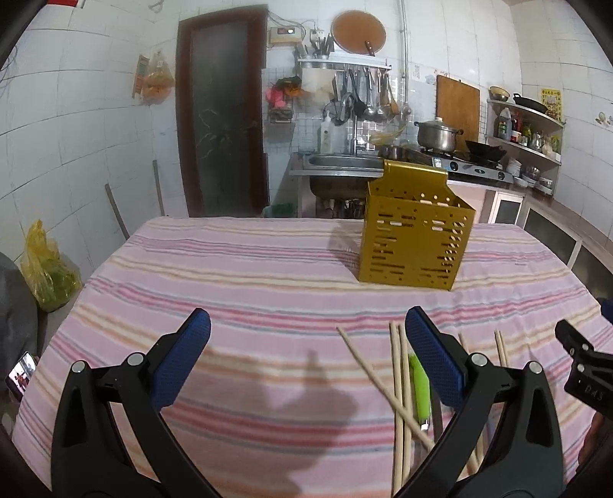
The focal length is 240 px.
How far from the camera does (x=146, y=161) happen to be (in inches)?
53.66

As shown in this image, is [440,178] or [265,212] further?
[265,212]

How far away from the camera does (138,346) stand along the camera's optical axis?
0.21 metres

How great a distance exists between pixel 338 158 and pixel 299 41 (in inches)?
33.62

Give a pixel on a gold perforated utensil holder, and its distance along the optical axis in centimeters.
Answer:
(416,238), 29.2 centimeters

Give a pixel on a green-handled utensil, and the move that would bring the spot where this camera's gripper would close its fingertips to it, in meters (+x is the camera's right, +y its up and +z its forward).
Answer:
[420, 387], offset (0.111, -0.105, 0.049)

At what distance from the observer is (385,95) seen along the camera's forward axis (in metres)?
1.26

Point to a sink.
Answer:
(341,163)

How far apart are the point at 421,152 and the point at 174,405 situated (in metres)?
1.48

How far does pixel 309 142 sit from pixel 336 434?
1557 mm

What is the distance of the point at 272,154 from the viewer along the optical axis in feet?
4.97

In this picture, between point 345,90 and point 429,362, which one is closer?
point 429,362

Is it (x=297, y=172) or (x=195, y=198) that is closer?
(x=297, y=172)

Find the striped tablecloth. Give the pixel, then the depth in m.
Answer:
(245, 276), 0.342 m

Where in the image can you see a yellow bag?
(46, 268)

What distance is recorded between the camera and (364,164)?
119.3 cm

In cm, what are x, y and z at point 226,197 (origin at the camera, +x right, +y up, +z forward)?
(-59.9, 34.7, 167.5)

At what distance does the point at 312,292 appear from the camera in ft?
1.03

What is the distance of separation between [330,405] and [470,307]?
0.784 feet

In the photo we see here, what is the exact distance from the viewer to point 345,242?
0.43 metres

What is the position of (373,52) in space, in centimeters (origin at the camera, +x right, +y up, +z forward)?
(44.5, 127.6, 114.2)

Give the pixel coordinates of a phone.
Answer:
(21, 375)

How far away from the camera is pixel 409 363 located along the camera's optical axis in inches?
8.32
